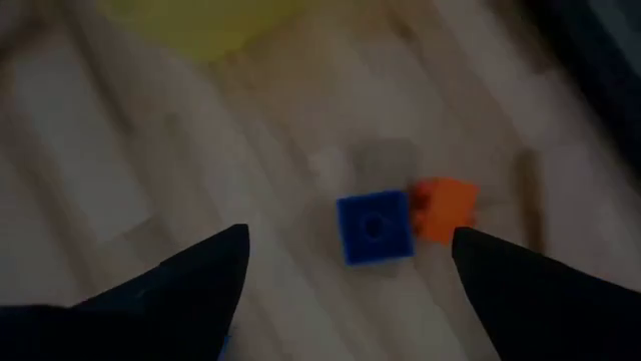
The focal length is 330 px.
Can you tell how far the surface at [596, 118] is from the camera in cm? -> 18.5 centimetres
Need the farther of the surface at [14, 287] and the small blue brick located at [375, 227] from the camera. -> the surface at [14, 287]
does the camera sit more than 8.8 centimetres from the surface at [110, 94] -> yes
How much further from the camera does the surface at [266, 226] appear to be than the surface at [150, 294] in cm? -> 13.3 centimetres
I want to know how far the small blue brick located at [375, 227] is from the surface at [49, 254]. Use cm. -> 20.3 centimetres
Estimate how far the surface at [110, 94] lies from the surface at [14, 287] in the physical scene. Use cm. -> 13.4 centimetres
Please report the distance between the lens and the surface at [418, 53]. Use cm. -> 19.3 centimetres
